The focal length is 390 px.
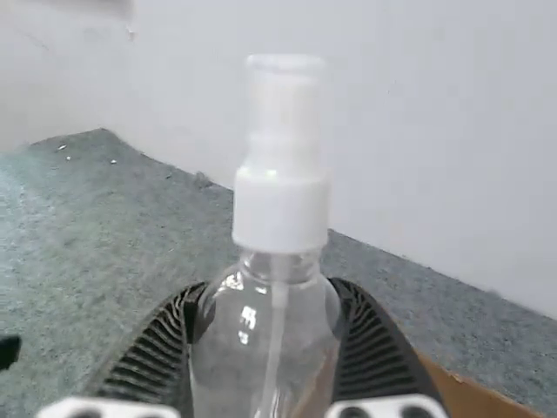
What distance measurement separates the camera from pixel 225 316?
10.7 cm

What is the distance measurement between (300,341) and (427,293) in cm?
43.6

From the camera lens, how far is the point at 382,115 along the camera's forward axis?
481mm

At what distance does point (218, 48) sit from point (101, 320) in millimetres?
369

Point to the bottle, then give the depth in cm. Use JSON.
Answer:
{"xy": [261, 356], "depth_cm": 10.2}

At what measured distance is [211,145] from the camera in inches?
23.87

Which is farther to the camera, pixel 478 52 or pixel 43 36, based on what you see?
pixel 43 36

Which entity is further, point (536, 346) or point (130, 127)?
point (130, 127)

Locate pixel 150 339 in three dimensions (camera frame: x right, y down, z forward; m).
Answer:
(-0.033, 0.031, 0.095)

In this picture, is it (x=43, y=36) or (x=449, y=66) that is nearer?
(x=449, y=66)

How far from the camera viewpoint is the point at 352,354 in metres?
0.093

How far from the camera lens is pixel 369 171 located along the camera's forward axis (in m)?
0.525

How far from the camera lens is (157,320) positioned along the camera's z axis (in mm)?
101

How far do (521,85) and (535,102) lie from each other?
2.3 cm

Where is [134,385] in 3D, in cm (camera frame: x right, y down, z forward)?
(-3.2, 3.6, 8.2)

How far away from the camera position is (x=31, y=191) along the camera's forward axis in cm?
51.7

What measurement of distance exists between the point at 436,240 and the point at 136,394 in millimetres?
503

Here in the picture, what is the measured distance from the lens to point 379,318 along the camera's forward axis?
103 millimetres
